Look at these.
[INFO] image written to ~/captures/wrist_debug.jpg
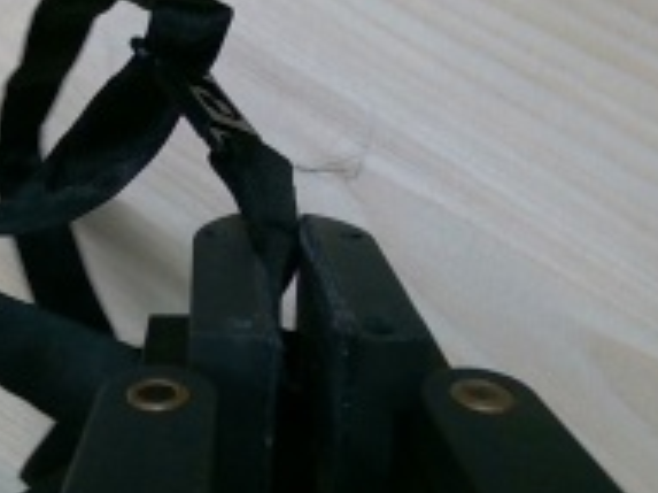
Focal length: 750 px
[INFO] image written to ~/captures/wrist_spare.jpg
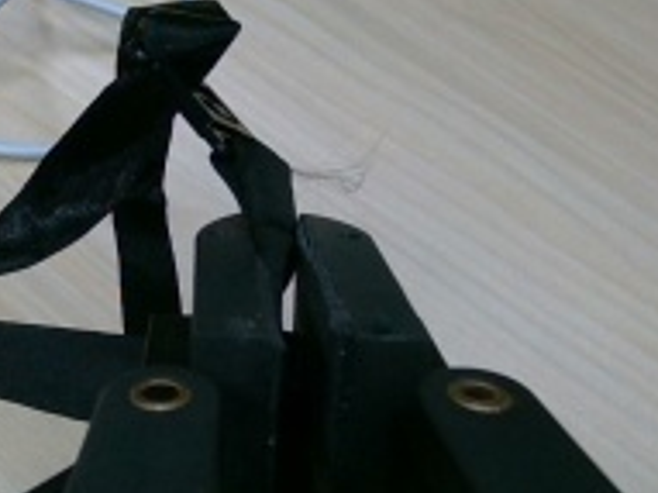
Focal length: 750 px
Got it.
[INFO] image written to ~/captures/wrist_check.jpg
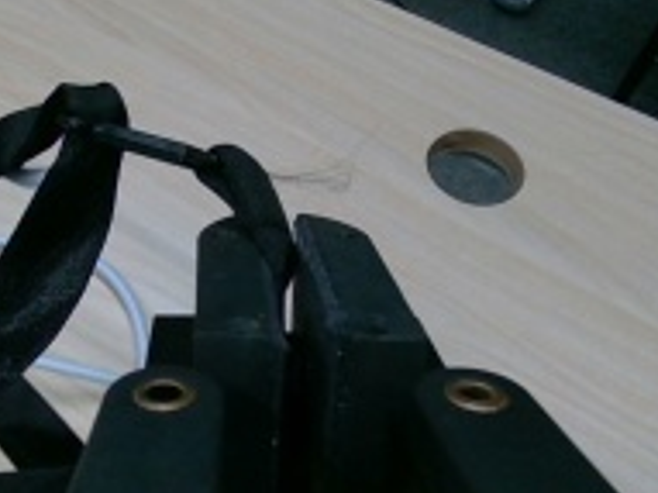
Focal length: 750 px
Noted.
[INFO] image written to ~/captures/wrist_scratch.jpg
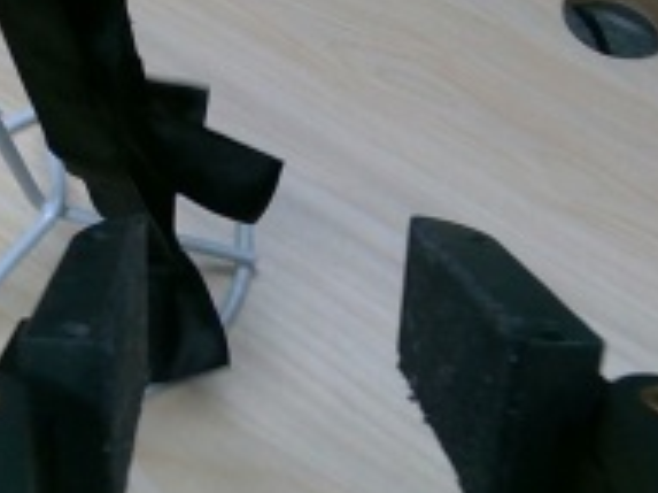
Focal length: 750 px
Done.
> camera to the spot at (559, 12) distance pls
Its depth is about 0.351 m.
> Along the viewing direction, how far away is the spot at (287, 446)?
Maybe 0.260 m.
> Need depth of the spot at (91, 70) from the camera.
I'd estimate 0.143 m.
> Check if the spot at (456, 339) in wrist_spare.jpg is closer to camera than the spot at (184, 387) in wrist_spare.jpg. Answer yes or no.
No.
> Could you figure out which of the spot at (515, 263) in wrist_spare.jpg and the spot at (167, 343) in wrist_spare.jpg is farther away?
That would be the spot at (515, 263) in wrist_spare.jpg.
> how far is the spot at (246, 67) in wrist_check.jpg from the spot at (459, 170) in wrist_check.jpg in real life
Just about 0.132 m.
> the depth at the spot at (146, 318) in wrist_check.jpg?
0.336 m.
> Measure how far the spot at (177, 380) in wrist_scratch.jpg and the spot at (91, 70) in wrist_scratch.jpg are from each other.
Estimated: 0.144 m.
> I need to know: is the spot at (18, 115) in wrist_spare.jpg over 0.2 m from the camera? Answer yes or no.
Yes.
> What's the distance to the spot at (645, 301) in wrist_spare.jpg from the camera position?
The camera is 0.307 m from the spot at (645, 301) in wrist_spare.jpg.
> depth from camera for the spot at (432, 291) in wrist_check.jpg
I'd estimate 0.361 m.
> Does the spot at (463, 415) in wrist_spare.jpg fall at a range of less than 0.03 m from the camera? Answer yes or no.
No.
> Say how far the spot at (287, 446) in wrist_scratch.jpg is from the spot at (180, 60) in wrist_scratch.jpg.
Around 0.175 m, point to point.
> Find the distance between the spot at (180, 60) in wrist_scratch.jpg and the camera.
Somewhere near 0.329 m.
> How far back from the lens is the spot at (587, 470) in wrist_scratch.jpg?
That's 0.078 m.
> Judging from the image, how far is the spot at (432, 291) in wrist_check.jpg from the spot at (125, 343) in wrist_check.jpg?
I get 0.144 m.
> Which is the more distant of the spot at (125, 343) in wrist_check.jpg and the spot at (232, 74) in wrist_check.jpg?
The spot at (232, 74) in wrist_check.jpg sits farther back.
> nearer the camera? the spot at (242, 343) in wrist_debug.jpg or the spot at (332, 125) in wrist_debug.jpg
Looks like the spot at (242, 343) in wrist_debug.jpg.
